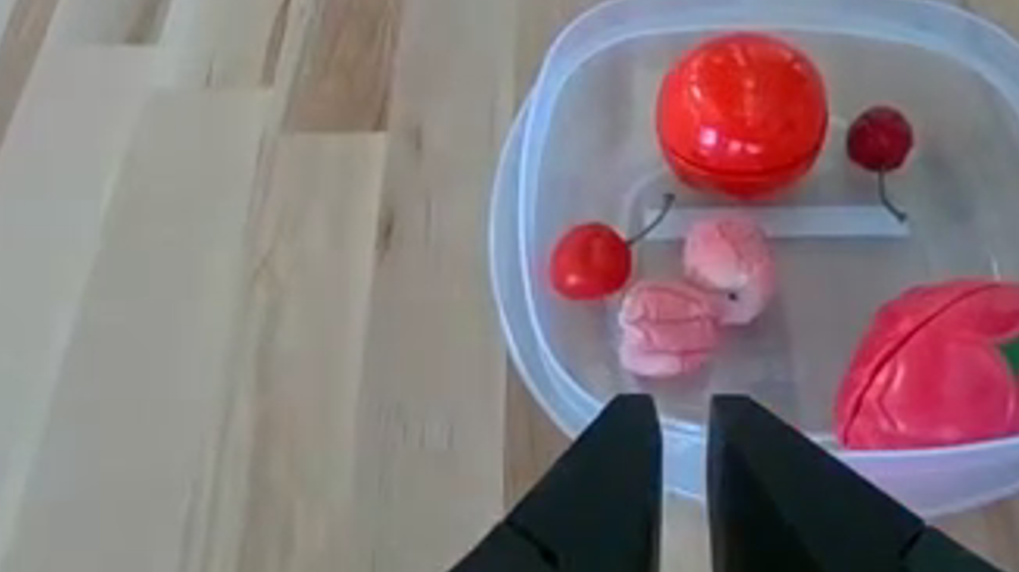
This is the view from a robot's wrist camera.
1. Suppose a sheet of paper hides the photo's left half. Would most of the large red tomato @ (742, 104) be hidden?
no
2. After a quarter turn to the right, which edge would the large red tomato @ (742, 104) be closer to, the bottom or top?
bottom
